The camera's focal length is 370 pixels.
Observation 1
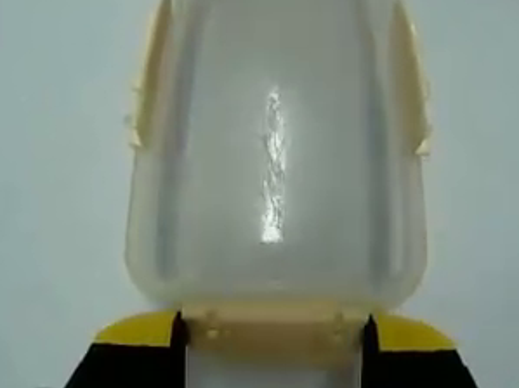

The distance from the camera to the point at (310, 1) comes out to 174 millimeters.
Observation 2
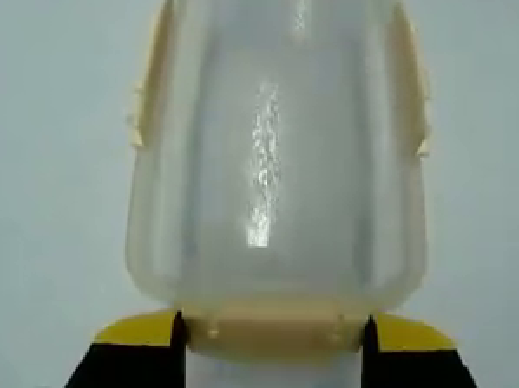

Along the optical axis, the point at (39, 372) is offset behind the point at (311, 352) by 89 millimeters.
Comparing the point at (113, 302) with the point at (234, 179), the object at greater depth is the point at (113, 302).
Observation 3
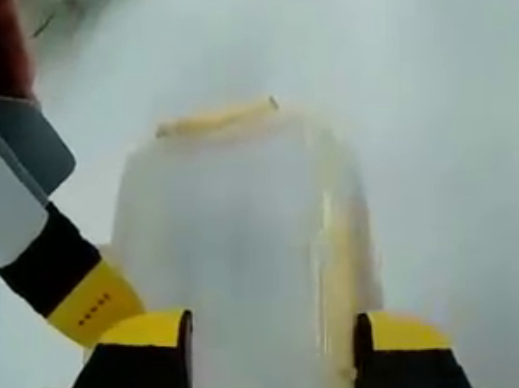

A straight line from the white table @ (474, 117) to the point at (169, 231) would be 207 millimeters long.
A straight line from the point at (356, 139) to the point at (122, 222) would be 183 millimeters long.
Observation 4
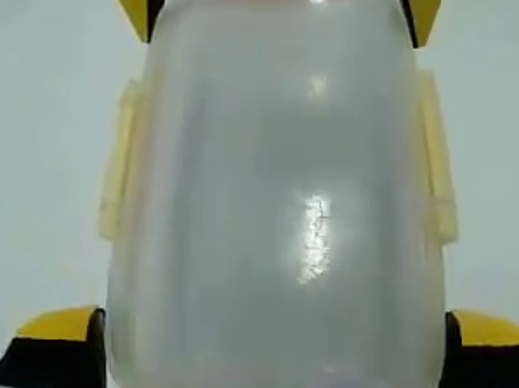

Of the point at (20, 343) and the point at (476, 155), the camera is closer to the point at (20, 343).
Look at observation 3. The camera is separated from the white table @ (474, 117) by 182 millimeters.
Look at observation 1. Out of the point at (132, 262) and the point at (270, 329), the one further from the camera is the point at (132, 262).
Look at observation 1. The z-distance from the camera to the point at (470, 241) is 164 millimeters.
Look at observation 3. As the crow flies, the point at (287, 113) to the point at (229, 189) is 64 millimeters.
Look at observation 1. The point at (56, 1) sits 207 millimeters from the camera.
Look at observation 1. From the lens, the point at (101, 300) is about 165 millimeters away.
